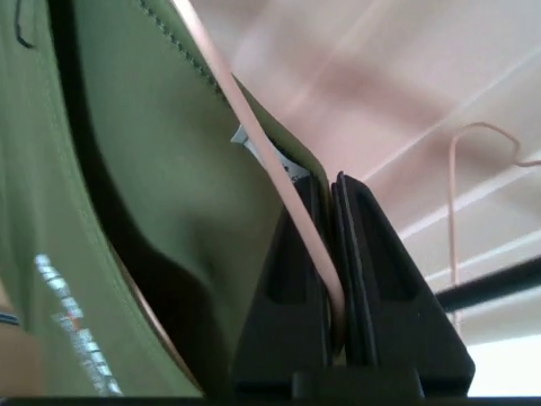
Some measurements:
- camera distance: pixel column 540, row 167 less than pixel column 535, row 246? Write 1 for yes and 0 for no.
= 1
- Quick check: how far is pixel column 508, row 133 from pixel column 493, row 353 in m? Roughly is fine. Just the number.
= 0.84
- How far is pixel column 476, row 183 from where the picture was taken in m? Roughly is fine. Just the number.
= 0.50
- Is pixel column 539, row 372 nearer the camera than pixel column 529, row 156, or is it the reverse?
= pixel column 529, row 156
